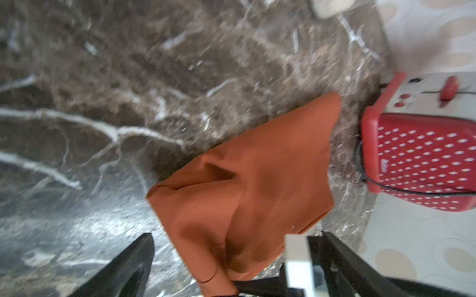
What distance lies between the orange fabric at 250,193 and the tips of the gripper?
4.8 inches

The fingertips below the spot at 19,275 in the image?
no

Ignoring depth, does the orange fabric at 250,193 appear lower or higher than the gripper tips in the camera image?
higher

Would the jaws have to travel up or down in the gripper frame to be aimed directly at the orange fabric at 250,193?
down

